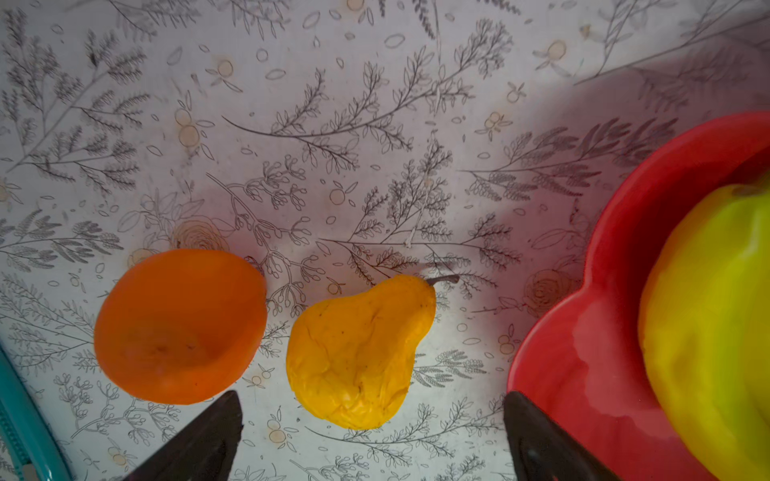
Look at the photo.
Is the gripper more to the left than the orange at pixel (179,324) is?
no
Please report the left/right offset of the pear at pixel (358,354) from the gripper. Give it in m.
0.009 meters to the left
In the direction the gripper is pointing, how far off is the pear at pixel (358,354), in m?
0.027 meters
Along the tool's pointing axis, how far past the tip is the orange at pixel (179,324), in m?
0.030 meters
